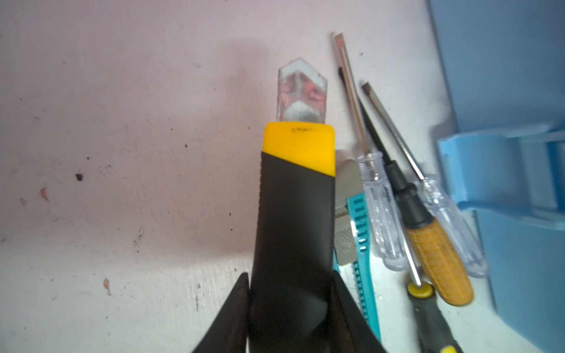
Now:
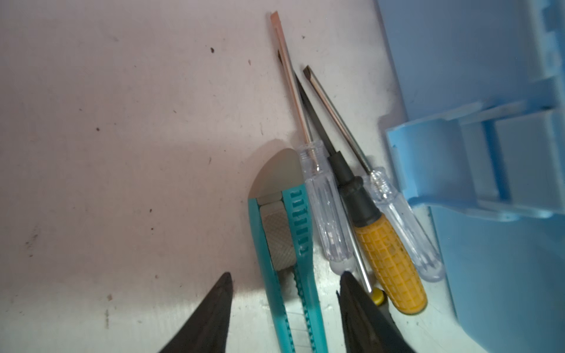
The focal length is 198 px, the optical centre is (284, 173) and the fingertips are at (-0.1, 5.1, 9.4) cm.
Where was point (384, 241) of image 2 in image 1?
[436, 242]
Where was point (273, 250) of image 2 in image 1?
[338, 249]
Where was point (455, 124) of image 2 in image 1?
[515, 140]
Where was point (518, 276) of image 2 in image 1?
out of view
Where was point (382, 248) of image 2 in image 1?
[435, 248]
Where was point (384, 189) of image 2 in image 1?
[436, 195]
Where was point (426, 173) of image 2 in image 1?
[478, 180]
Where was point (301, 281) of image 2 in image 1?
[360, 275]
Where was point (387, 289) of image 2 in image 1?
[436, 284]
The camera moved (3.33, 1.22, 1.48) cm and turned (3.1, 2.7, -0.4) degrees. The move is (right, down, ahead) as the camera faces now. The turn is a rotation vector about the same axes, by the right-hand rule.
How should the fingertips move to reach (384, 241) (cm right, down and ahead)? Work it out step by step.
Match in image 1: (436, 242)
Lens distortion: small
Without the rotation = (436, 242) rotated by (-3.1, -2.7, 0.4) degrees = (424, 253)
Disparity in x = 424 - 384 = 40 px
Pixels from centre = 424 - 284 = 140 px
Depth = (focal length * move right - pixels from centre * move ahead) / disparity = (198 * 3.33 - 140 * 1.48) / 40 = (659.34 - 207.2) / 40 = 452.14 / 40 = 11.3 cm
Right of the camera ≈ 5.7 cm
Down from the camera ≈ 3.6 cm
From the fingertips = (right, down, depth) - fingertips = (5.7, 3.6, 11.3) - (-0.1, 5.1, 9.4) = (5.8, -1.5, 1.9) cm
Between the fingers? no
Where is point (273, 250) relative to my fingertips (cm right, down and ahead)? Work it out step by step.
Match in image 1: (338, 249)
Lens distortion: small
Without the rotation = (338, 249) rotated by (-3.1, -2.7, 0.4) degrees = (329, 261)
Disparity in x = 329 - 273 = 56 px
Pixels from centre = 329 - 284 = 45 px
Depth = (focal length * move right - pixels from centre * move ahead) / disparity = (198 * 3.33 - 45 * 1.48) / 56 = (659.34 - 66.6) / 56 = 592.74 / 56 = 10.6 cm
Right of the camera ≈ -0.6 cm
Down from the camera ≈ 3.9 cm
From the fingertips = (right, down, depth) - fingertips = (-0.6, 3.9, 10.6) - (-0.1, 5.1, 9.4) = (-0.5, -1.2, 1.2) cm
Between the fingers? no
